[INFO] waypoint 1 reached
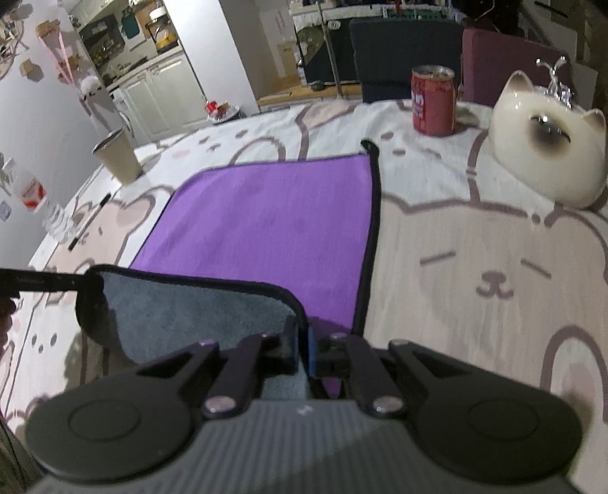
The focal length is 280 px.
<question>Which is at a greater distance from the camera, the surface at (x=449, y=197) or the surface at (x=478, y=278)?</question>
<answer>surface at (x=449, y=197)</answer>
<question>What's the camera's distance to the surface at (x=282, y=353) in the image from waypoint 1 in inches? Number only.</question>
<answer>3.8</answer>
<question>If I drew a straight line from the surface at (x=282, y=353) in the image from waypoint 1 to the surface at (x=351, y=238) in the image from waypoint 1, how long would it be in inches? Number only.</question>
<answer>7.0</answer>
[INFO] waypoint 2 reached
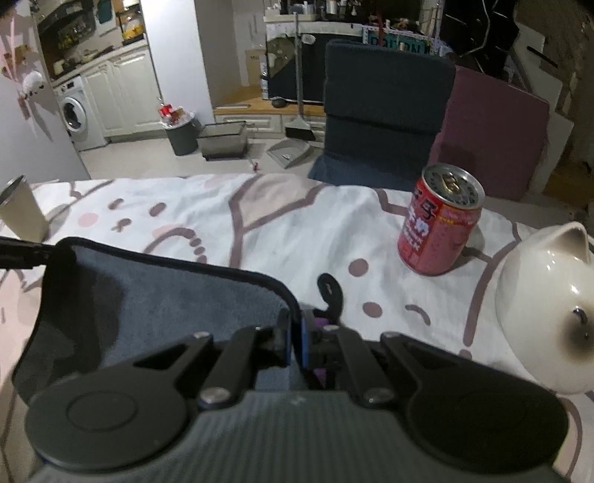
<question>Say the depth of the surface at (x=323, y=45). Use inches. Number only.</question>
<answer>50.9</answer>
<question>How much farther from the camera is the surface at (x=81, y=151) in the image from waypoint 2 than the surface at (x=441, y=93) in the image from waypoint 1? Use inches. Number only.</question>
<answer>73.6</answer>
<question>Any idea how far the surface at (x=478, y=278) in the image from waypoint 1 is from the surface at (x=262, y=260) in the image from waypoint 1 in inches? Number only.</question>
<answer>7.8</answer>
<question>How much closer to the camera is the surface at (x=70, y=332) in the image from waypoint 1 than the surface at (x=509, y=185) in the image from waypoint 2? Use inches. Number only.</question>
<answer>43.9</answer>
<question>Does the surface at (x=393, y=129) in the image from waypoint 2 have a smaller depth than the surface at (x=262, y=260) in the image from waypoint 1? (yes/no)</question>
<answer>no</answer>
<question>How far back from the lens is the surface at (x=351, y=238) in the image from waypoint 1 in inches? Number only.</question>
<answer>10.2</answer>
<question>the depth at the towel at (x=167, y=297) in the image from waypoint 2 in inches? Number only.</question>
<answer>7.4</answer>
